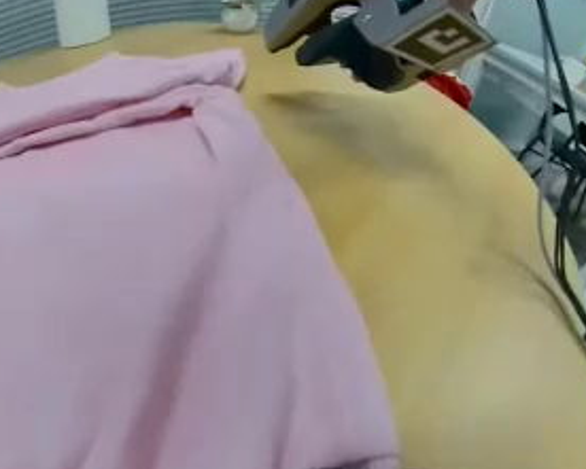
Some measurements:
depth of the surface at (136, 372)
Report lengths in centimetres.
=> 11.4 centimetres or so.
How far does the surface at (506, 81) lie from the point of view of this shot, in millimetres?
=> It's about 1537 millimetres away.
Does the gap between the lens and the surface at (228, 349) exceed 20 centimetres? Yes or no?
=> No.
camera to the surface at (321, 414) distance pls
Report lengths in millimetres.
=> Somewhere near 114 millimetres.
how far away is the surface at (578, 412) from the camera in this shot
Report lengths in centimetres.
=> Depth: 10.1 centimetres.
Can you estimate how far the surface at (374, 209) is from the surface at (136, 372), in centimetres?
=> roughly 15.9 centimetres
